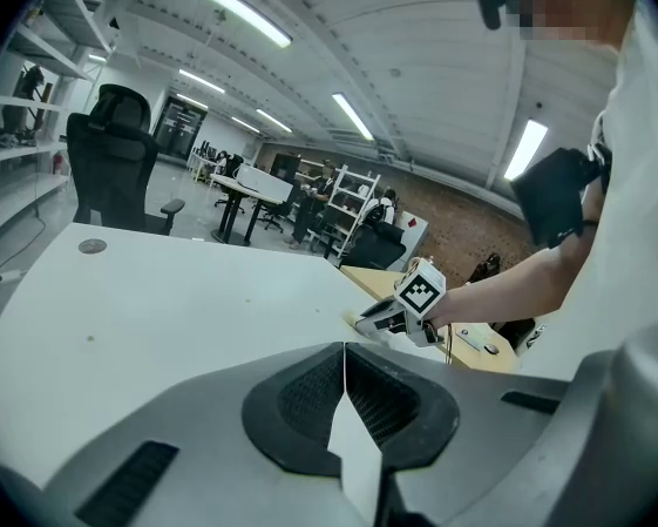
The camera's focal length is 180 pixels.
- The spot at (212, 127) or the spot at (208, 269), farther from camera?
- The spot at (212, 127) lies farther out.
- Judging by depth only, is the spot at (473, 351) nearer to the viewer than the spot at (218, 282)? Write 1 for yes and 0 for no.
- 0
- The spot at (275, 141) or the spot at (358, 160), farther from camera?
- The spot at (275, 141), by depth.
- Could you tell me how far apart the spot at (194, 236) and the spot at (275, 141) really are?
- I'd say 468 cm.
